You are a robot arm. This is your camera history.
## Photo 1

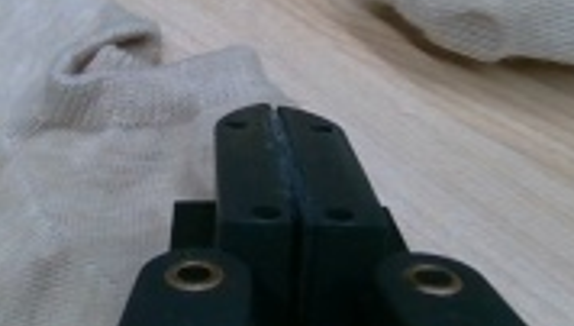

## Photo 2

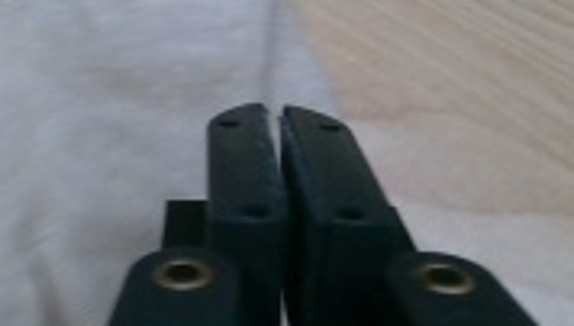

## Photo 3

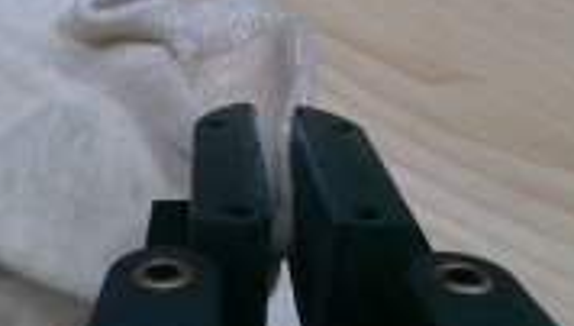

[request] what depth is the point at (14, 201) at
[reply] I'd say 3.7 inches.
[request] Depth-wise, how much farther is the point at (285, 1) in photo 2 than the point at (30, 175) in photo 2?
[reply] 2.4 inches, approximately.
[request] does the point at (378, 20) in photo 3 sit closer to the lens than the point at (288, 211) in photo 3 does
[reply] No.
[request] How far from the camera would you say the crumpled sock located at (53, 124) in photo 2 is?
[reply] Somewhere near 4.3 inches.
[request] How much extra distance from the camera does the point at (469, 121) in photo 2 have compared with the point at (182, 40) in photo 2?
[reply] The point at (469, 121) in photo 2 is 1.2 inches farther back.
